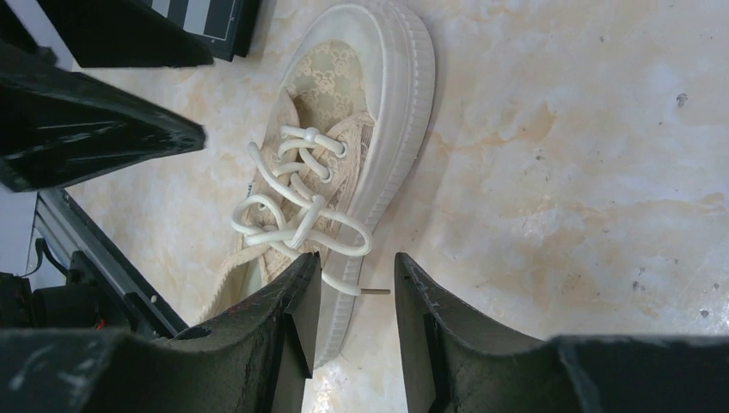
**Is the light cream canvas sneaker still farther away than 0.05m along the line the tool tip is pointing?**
Yep.

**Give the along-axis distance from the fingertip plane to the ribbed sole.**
Roughly 0.115m.

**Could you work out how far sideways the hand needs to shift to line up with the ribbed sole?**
Right: 0.036m.

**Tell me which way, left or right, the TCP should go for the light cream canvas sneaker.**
Left.

